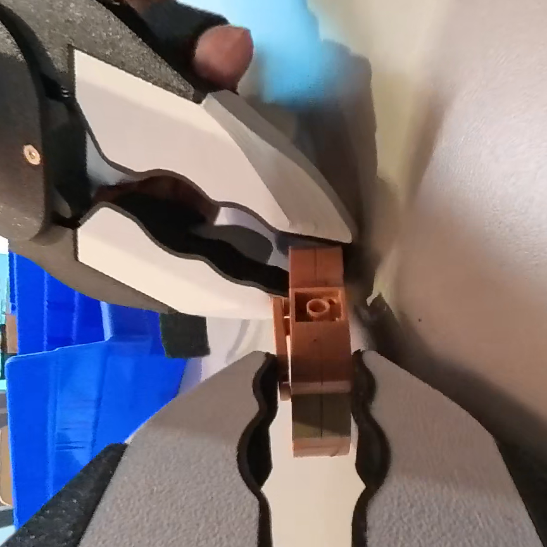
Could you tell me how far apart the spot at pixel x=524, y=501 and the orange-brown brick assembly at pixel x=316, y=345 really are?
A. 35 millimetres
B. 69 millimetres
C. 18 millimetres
B
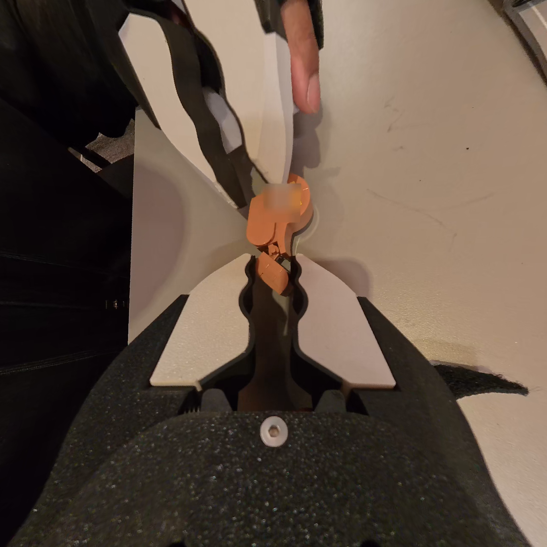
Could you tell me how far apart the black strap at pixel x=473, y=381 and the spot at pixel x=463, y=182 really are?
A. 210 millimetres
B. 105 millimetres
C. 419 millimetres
B
